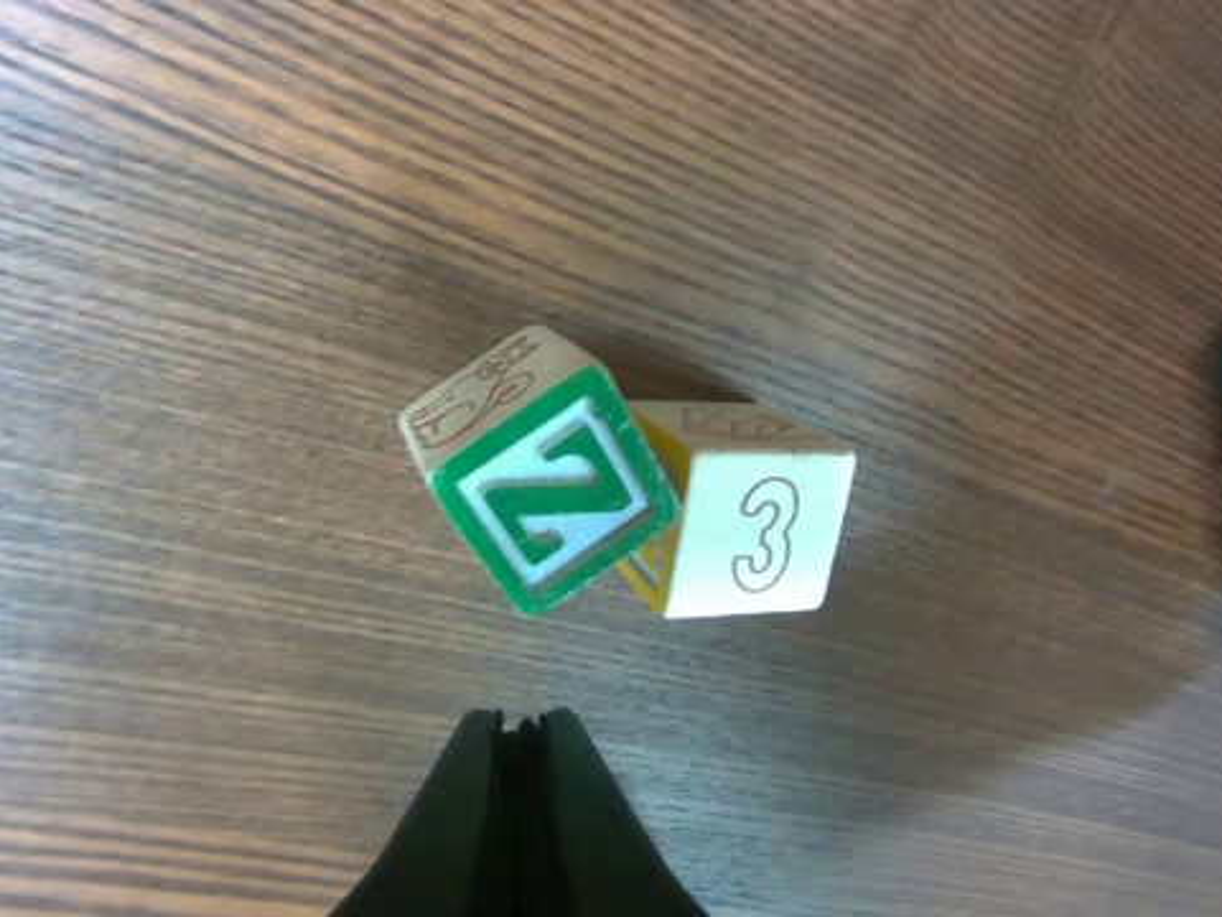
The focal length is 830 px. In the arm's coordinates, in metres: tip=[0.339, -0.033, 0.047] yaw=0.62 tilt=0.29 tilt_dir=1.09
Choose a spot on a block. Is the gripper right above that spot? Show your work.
Block: at (535, 459)
Where the gripper would land: (438, 541)
Error right in the image ~ 0.010 m
Error up in the image ~ 0.025 m
Image right, in the arm's axes = (cos(yaw), sin(yaw)) = (cos(0.62), sin(0.62)) = (0.814, 0.581)
Image up, in the arm's axes = (-sin(yaw), cos(yaw)) = (-0.581, 0.814)
Move = error right * image right + error up * image up = 0.010 * (0.814, 0.581) + 0.025 * (-0.581, 0.814) = (-0.006, 0.026) m
New position = tip + move = (0.339, -0.033) + (-0.006, 0.026) = (0.333, -0.007) m
Length of the move = sqrt((-0.006)**2 + 0.026**2) = 0.027 m
Lined up (within 0.02 m)? 0.027 >= 0.02, so no
